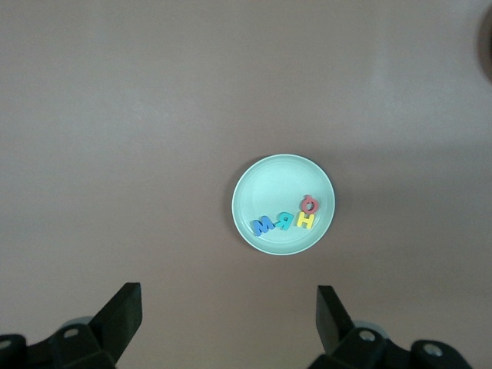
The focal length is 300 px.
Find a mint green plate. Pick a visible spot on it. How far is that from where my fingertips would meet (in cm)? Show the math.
Where the fingertips would meet: pixel (229, 300), depth ≈ 16.4 cm
Mint green plate: pixel (275, 184), depth ≈ 58.8 cm
Ahead = object depth - fingertip depth = 58.8 - 16.4 = 42.4 cm
Right of the fingertips ≈ 6.4 cm
Down from the fingertips ≈ -7.0 cm
Straight-line distance = √(ahead² + right² + down²) = √(42.4² + 6.4² + (-7.0)²) = 43.4 cm
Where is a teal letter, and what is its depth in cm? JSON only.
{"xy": [286, 218], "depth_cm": 59.5}
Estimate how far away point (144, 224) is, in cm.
58.8
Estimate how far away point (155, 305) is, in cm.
61.9
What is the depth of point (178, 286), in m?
0.615
